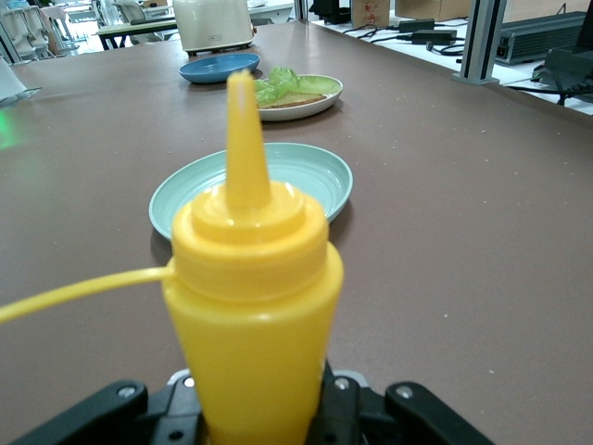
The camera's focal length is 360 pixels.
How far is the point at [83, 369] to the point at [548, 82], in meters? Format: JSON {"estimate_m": 0.726}
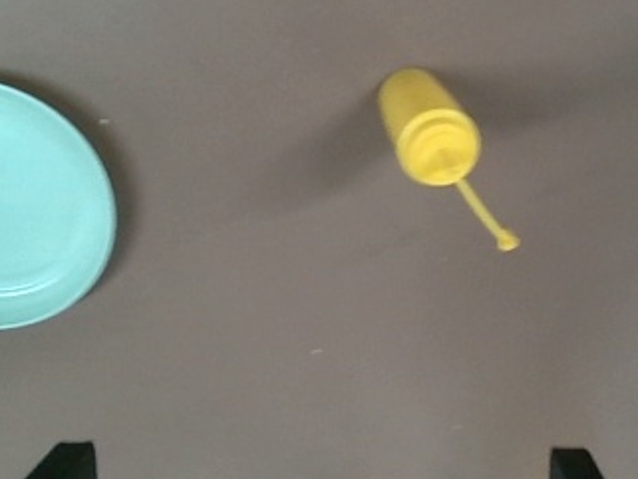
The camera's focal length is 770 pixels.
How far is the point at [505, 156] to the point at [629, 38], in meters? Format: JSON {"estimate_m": 0.130}
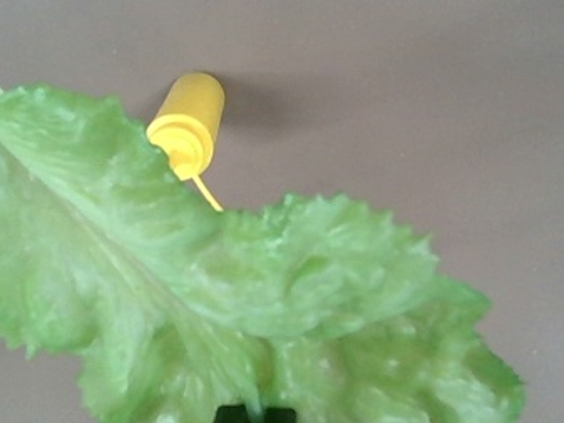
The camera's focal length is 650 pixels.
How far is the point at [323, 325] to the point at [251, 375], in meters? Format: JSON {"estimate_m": 0.020}
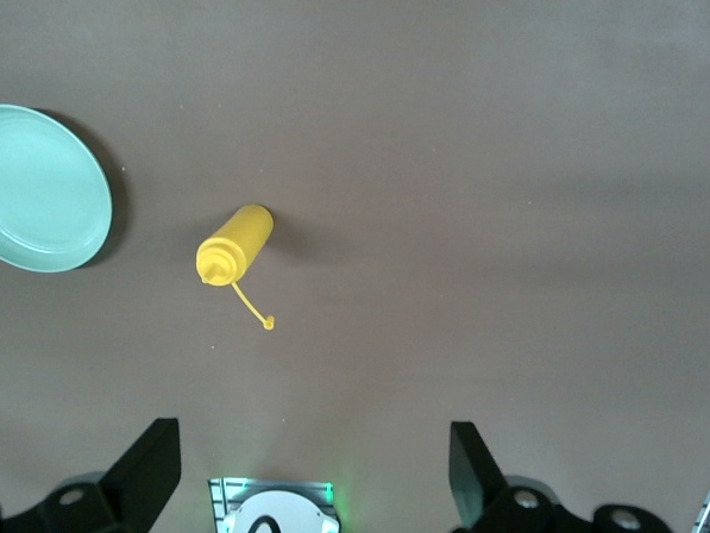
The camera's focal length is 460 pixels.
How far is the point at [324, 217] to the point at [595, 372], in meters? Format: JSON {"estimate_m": 0.421}
